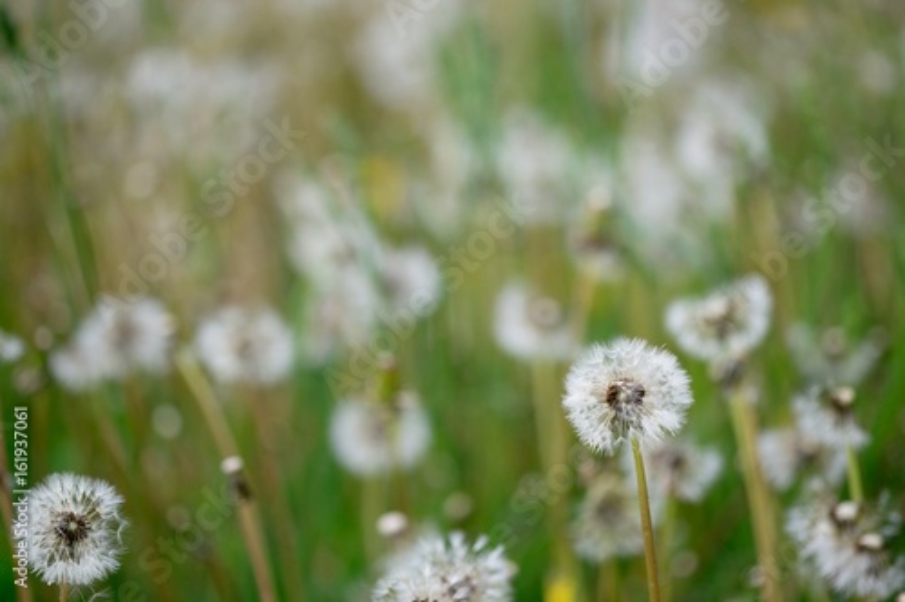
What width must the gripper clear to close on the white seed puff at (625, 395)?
43 mm.

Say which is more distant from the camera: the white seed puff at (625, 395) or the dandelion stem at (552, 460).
The dandelion stem.

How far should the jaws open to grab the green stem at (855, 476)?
4 mm.

